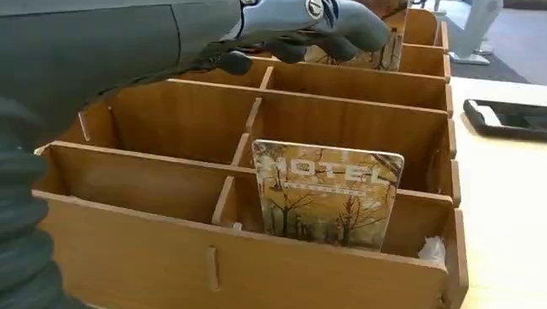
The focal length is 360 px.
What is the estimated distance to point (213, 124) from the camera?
212mm

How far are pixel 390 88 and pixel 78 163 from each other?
0.553 ft

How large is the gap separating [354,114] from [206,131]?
8.7 centimetres

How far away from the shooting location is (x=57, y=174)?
0.640 feet

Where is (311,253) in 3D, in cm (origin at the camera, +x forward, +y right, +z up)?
(14.4, 1.5, -3.9)

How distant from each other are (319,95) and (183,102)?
0.078 metres

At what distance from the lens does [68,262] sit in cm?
19.0

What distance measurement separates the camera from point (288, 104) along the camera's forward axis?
0.193 metres

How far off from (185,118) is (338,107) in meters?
0.090

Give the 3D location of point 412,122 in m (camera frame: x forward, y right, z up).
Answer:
(0.180, 0.071, 0.017)

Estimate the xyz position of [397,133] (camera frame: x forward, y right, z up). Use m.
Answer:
(0.186, 0.065, 0.011)

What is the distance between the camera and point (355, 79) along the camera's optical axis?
0.651 feet

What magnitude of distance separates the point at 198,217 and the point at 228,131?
0.053 meters

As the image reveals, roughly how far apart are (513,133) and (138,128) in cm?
35.3

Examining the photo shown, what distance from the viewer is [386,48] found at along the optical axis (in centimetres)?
18.9

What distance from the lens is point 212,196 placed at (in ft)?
0.580

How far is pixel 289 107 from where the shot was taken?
0.194 meters

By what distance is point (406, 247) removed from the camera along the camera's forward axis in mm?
162
